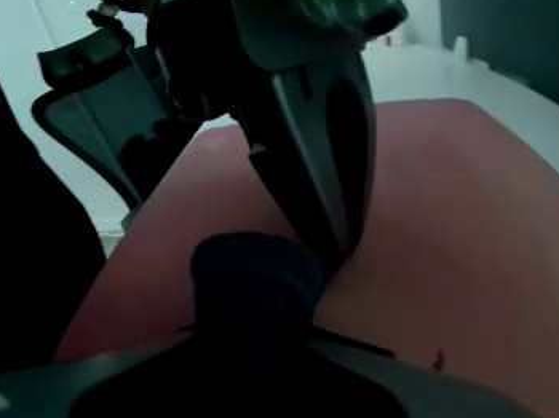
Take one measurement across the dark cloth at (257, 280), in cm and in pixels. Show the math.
Real size ≈ 4.8 cm
Edges: (257, 232), (257, 347)
Size in the image = 347 − 232 = 115 px
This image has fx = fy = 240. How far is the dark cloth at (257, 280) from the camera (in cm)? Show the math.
Distance from the camera = focal length × real size / size in the image = 240 × 4.8 / 115 = 10.0 cm
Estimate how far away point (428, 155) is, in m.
0.17
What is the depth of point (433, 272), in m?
0.10
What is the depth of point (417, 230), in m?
0.12
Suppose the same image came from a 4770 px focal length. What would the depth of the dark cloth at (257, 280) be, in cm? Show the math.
Distance from the camera = focal length × real size / size in the image = 4770 × 4.8 / 115 = 199.1 cm
